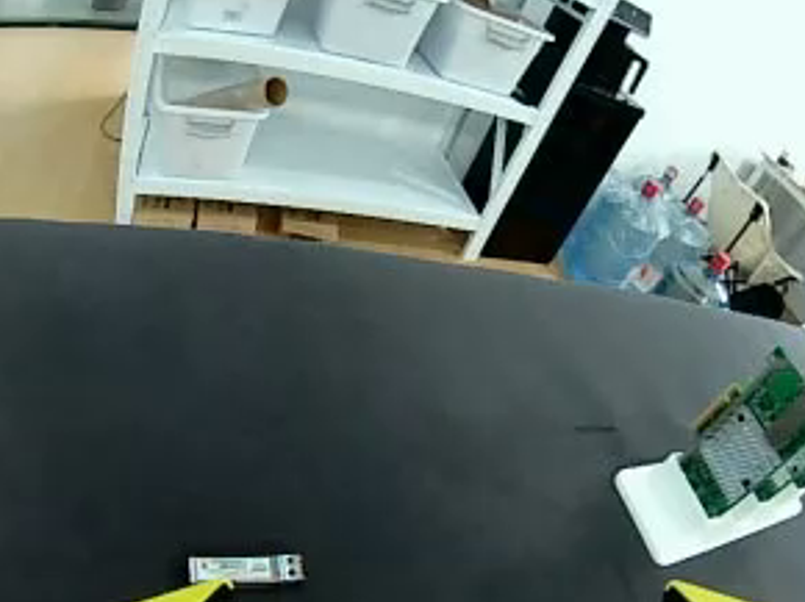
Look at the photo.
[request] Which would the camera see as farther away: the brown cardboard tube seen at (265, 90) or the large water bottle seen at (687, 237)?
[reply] The large water bottle.
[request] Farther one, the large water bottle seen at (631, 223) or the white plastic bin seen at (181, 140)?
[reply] The large water bottle.
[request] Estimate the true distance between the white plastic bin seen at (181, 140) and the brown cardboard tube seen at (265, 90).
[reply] 248mm.
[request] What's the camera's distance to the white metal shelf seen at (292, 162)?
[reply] 1621mm.
